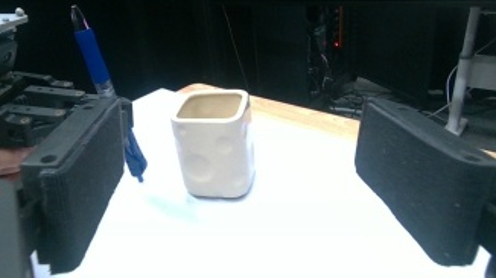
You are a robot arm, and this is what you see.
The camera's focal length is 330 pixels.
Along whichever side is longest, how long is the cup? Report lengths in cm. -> Probably 12.9 cm.
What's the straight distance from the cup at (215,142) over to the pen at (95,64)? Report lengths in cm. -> That's roughly 16.4 cm.
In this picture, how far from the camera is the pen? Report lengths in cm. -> It's 23.0 cm away.
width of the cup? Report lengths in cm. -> The cup: about 8.1 cm.
